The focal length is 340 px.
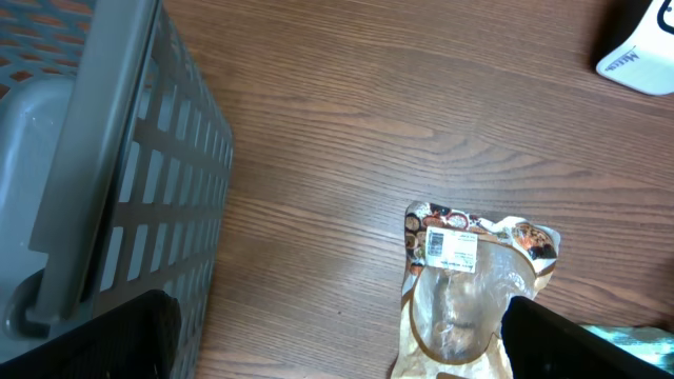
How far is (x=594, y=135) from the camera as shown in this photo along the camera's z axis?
0.387m

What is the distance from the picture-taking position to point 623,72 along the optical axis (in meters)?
0.371

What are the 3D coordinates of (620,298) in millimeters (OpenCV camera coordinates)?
(310, 118, 372)

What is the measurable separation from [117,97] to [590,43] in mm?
486

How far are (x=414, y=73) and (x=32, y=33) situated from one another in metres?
0.351

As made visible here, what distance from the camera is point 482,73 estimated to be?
390mm

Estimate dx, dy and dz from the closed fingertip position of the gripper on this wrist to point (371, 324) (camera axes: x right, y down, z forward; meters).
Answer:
(0.036, 0.110, 0.270)

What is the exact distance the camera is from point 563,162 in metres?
0.383

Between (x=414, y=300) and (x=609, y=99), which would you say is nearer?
(x=414, y=300)

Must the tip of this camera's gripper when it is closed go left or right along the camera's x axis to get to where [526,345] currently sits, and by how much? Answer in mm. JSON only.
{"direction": "right", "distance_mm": 48}

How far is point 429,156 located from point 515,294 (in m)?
0.163

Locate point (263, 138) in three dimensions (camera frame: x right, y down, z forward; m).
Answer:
(-0.083, -0.058, 0.380)

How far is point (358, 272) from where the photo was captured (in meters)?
0.370

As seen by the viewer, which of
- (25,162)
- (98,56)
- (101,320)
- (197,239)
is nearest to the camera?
(101,320)

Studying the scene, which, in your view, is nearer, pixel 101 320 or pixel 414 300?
pixel 101 320

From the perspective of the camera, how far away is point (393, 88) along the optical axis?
1.269 ft

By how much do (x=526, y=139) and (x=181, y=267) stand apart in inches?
14.57

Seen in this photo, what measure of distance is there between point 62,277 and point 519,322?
0.421 feet

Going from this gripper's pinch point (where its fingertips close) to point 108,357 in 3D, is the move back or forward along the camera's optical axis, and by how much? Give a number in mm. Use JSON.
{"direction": "back", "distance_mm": 25}

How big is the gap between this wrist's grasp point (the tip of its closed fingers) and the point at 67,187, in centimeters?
8.8

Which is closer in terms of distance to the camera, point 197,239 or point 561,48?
point 197,239

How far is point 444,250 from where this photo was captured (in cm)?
34.0

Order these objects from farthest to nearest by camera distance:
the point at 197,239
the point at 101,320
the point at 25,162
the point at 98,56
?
the point at 25,162 → the point at 197,239 → the point at 98,56 → the point at 101,320

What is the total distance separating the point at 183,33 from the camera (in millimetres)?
389

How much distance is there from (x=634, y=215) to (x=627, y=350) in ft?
0.474

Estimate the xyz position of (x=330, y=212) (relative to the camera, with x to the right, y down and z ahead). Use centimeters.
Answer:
(-0.9, 2.3, 37.4)

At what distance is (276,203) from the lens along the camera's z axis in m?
0.374
